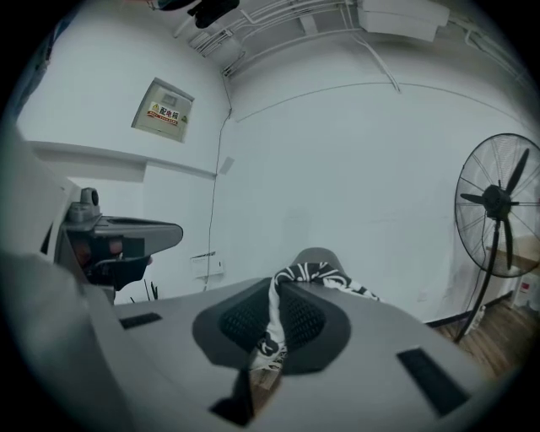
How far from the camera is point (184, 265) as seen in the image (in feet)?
3.163

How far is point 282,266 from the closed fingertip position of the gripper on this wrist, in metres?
1.023

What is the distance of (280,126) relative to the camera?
106.5cm

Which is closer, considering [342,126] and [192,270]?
[342,126]

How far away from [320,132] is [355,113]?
35.5 cm

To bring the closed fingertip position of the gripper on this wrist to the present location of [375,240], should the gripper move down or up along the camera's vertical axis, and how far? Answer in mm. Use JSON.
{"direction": "down", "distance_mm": 128}

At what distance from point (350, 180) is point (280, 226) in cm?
64.8

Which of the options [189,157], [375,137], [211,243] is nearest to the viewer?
[375,137]

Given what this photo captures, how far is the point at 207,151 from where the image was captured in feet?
3.712

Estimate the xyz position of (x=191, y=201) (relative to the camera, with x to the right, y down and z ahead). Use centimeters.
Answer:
(-75.1, -12.7, 106.3)

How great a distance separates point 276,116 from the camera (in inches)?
42.75

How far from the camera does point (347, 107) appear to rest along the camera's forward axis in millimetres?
791

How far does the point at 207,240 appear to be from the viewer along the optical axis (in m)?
1.188

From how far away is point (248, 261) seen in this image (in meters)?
1.208

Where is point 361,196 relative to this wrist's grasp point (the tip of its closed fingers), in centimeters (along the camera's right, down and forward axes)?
(63.5, -18.5, 68.1)

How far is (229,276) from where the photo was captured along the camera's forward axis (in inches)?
52.04

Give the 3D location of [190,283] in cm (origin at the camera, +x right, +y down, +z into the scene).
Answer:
(-75.9, 64.1, 97.9)

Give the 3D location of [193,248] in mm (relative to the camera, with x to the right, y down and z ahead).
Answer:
(-728, 312, 1055)

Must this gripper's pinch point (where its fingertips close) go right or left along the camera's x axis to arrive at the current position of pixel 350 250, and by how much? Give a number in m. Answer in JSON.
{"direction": "right", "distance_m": 0.569}

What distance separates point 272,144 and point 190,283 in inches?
59.18

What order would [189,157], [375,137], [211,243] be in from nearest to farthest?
[375,137]
[189,157]
[211,243]

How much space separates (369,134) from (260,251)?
1.334 m

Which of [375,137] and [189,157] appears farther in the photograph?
[189,157]

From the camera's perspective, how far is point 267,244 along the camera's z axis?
111.7 centimetres

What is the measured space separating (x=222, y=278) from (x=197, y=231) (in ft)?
1.971

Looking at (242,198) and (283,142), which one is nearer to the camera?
(283,142)

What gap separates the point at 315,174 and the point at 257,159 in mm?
577
